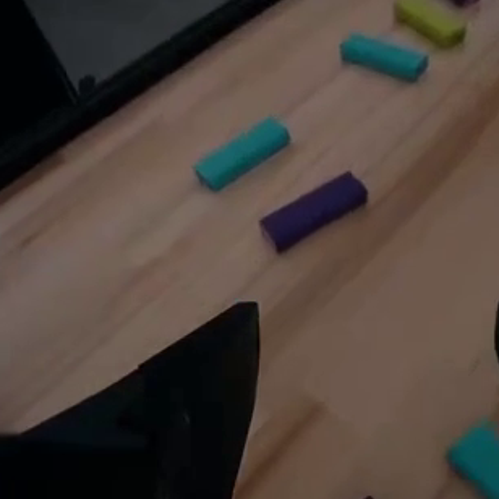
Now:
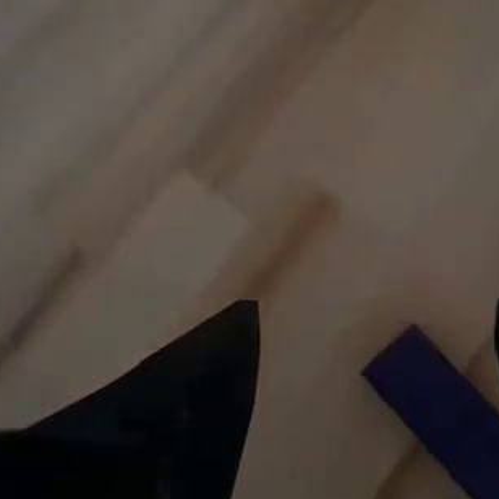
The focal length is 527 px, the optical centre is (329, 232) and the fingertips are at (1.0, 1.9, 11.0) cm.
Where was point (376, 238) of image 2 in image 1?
[349, 434]
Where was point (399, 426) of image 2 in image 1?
out of view
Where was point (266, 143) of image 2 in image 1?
[281, 364]
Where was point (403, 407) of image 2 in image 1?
out of view
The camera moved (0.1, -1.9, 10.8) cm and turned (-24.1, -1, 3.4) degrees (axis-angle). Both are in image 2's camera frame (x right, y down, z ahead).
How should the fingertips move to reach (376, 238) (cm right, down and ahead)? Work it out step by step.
Same point in image 1: (349, 434)
Lens distortion: small
Corrected for the turn = (349, 434) rotated by (24.1, 1, -3.4) degrees = (362, 202)
Shift in y = 202 - 238 = -36 px
Pixels from centre = 202 - 232 = -30 px
Depth = (focal length * move down - pixels from centre * move ahead) / shift = (527 * (-1.9) - (-30) * 10.8) / (-36) = (-1001.3 - (-324)) / (-36) = -677.3 / (-36) = 18.8 cm
Right of the camera = (x - centre x) * depth / focal length = (376 - 329) * 18.8 / 527 = 1.7 cm
Down from the camera = (y - centre y) * depth / focal length = (238 - 232) * 18.8 / 527 = 0.2 cm
From the fingertips = (right, down, depth) - fingertips = (1.7, 0.2, 18.8) - (1.0, 1.9, 11.0) = (0.7, -1.7, 7.8) cm
Would the fingertips close on that exact spot? no
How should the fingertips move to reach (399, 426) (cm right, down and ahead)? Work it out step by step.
Same point in image 1: out of view, so can't triangulate
Depth by eye: about 17.8 cm
Right of the camera = (x - centre x) * depth / focal length = (399 - 329) * 17.8 / 527 = 2.4 cm
Down from the camera = (y - centre y) * depth / focal length = (426 - 232) * 17.8 / 527 = 6.6 cm
From the fingertips = (right, down, depth) - fingertips = (2.4, 6.6, 17.8) - (1.0, 1.9, 11.0) = (1.4, 4.7, 6.8) cm
Would the fingertips close on that exact spot? no
